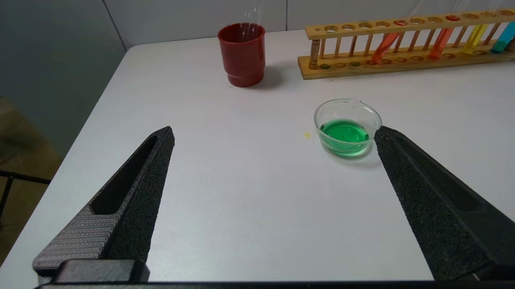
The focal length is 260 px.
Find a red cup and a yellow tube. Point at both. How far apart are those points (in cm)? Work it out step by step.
Red cup: at (242, 52), depth ≈ 43.0 cm
Yellow tube: at (476, 34), depth ≈ 46.4 cm
Gap across the image ≈ 42.3 cm
Depth gap = 46.4 - 43.0 = 3.4 cm
Straight-line distance = √(gap across the image² + depth gap²) = √(42.3² + 3.4²) = 42.4 cm
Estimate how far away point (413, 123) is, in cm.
38.9
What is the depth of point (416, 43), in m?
0.542
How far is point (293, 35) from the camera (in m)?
0.598
